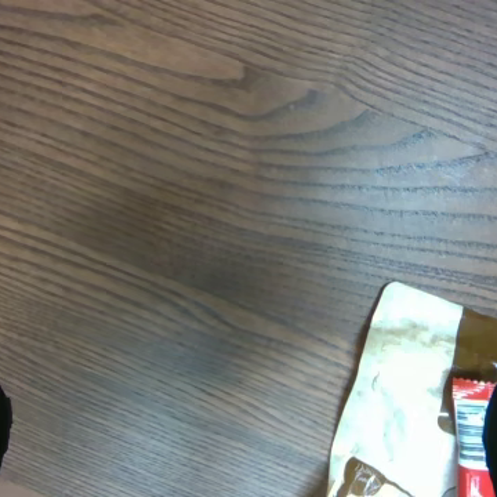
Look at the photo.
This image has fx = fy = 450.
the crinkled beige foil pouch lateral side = Right
